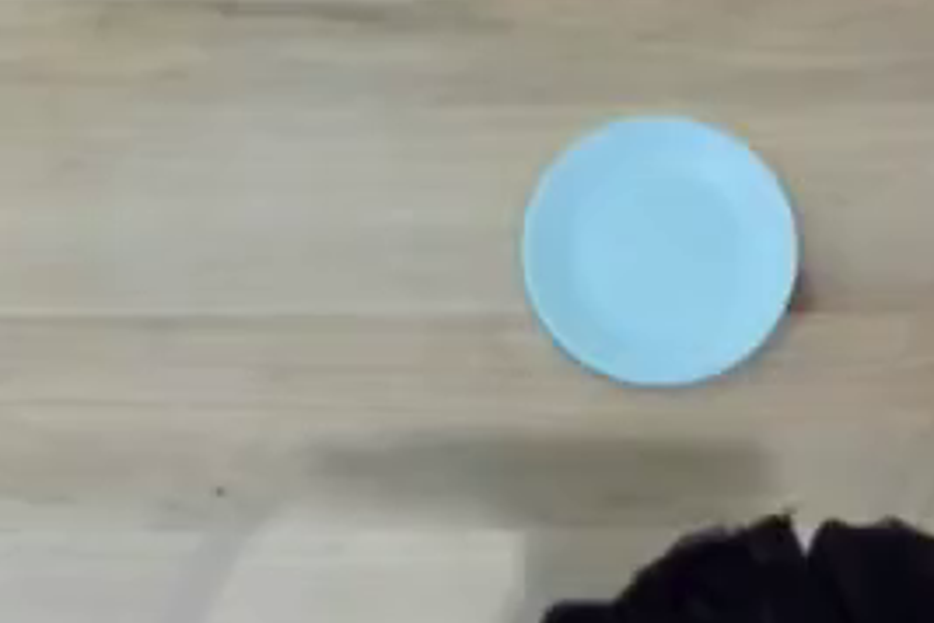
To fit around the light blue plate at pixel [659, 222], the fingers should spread 4.5 inches.
